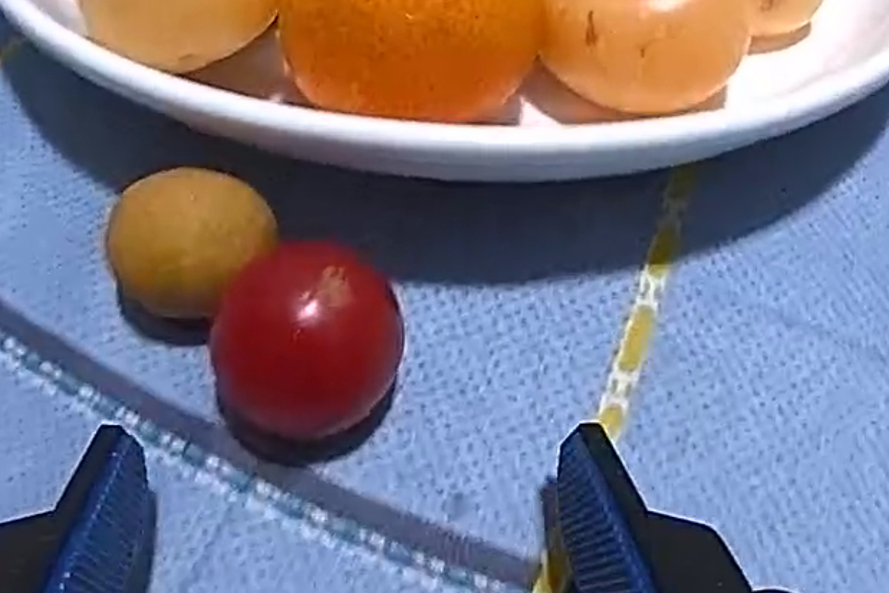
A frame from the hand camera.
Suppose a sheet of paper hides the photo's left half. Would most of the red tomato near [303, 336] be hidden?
yes
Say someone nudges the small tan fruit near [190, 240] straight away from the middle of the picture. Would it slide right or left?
left
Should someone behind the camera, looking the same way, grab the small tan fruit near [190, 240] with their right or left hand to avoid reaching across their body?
left
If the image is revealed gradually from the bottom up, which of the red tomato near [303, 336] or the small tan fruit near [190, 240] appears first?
the red tomato
